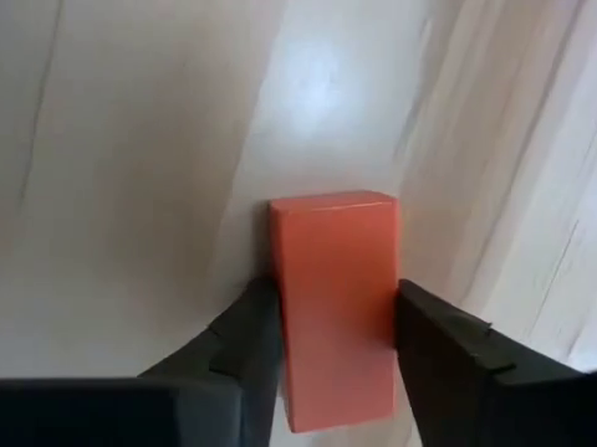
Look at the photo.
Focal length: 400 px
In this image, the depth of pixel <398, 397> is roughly 11.8 centimeters.
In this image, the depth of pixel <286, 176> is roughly 9.7 centimeters.
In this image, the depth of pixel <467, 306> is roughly 11.7 centimeters.
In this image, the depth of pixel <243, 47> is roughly 8.9 centimeters.
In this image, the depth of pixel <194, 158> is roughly 9.1 centimeters.
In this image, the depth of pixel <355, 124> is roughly 9.8 centimeters.
